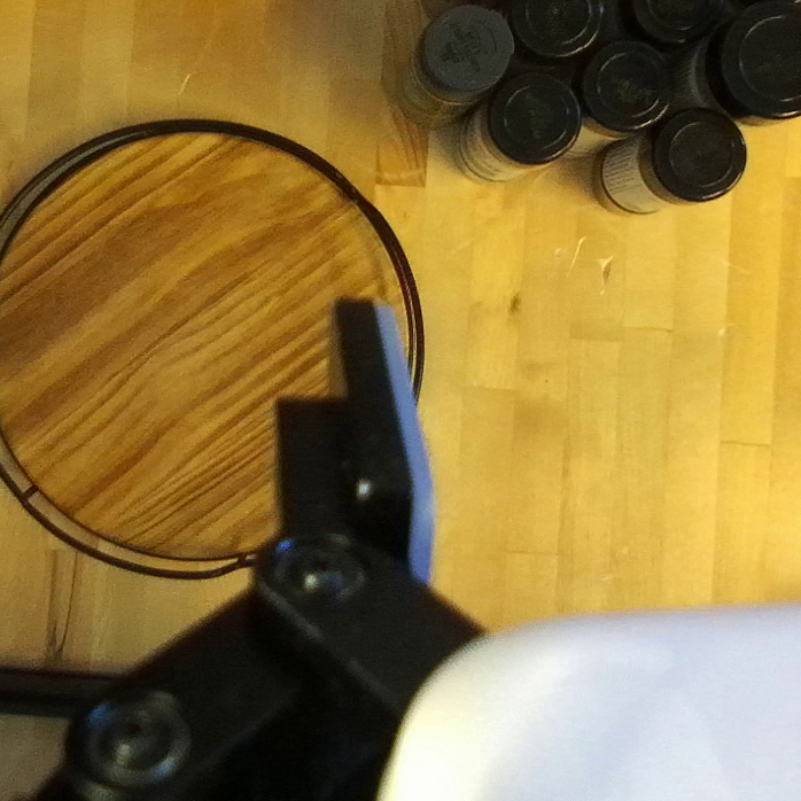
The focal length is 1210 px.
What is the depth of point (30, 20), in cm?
67.9
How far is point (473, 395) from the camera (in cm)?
66.8
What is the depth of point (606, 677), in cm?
7.6
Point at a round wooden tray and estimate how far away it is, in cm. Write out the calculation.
Position in the image: (183, 245)
Endpoints: (21, 498), (329, 166)
Apparent span = sqrt((329 - 21)^2 + (498 - 166)^2) = 453 px
Physical span: about 24.4 cm
Distance from the camera = focal length * physical span / apparent span = 1210 * 24.4 / 453 = 65.2 cm
